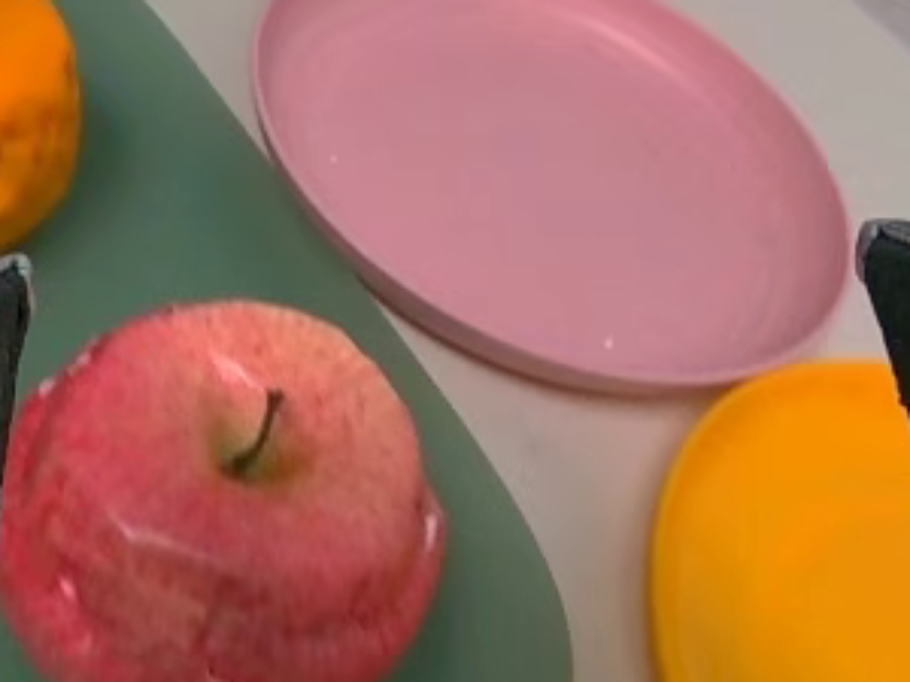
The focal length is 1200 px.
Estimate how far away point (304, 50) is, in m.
0.39
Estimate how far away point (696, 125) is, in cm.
42.0
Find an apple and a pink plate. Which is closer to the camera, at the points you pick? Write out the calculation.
Apple: at (216, 553), depth ≈ 18.9 cm
Pink plate: at (535, 156), depth ≈ 39.3 cm
Comparison: 18.9 < 39.3
Closer: apple
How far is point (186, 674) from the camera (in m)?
0.19
